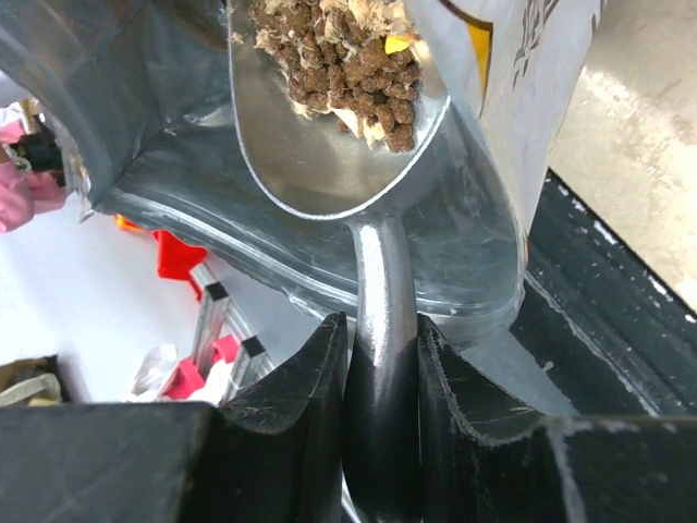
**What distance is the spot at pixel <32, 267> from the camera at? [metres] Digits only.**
2.405

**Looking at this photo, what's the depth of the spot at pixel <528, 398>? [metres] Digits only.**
0.362

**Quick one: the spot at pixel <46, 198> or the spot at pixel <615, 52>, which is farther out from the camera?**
spot at pixel <46, 198>

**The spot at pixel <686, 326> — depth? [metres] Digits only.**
0.260

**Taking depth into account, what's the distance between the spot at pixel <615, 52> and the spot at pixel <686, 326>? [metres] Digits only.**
0.161

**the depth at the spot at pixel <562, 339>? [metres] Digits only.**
0.321

